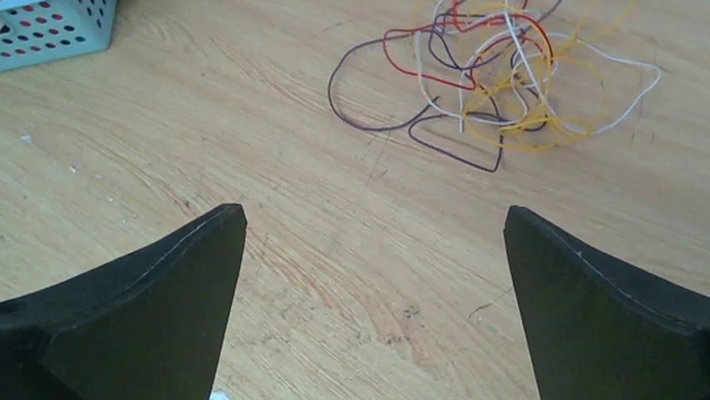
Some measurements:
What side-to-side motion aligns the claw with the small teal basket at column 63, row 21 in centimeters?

For the small teal basket at column 63, row 21: 28.0 centimetres to the left.

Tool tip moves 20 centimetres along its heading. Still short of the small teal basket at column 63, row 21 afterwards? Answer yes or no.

Yes.

